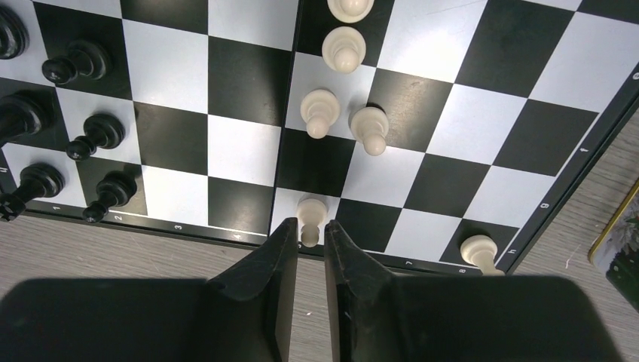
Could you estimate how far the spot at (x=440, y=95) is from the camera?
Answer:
The depth of the spot at (x=440, y=95) is 13.1 cm.
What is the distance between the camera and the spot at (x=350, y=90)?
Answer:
The z-distance from the camera to the spot at (x=350, y=90) is 13.1 cm.
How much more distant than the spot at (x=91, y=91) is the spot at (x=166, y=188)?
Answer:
The distance from the camera to the spot at (x=166, y=188) exceeds that to the spot at (x=91, y=91) by 2.6 cm.
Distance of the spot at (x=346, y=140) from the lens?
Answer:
From where the picture was taken, the spot at (x=346, y=140) is about 14.3 cm away.
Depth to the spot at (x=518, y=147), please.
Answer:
The image puts the spot at (x=518, y=147) at a depth of 14.2 cm.
